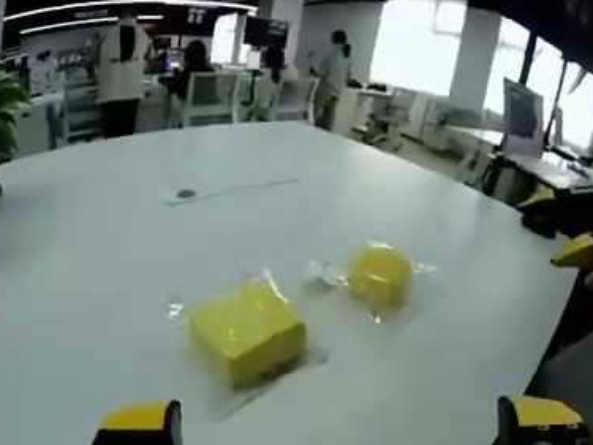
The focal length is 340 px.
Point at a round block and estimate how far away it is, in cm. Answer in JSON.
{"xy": [380, 274], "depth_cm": 38.0}
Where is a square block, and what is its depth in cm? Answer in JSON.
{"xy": [247, 330], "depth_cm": 27.0}
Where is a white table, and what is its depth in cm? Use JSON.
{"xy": [67, 342], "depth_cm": 24.2}
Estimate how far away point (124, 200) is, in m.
0.508
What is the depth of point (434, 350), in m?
0.338
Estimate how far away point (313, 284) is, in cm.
40.6
